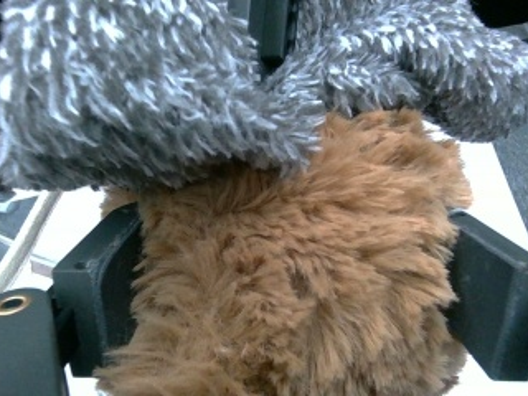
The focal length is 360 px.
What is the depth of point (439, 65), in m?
0.097
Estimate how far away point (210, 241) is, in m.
0.075
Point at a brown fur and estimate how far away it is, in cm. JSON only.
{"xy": [294, 292], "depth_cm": 7.2}
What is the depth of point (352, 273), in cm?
7.3
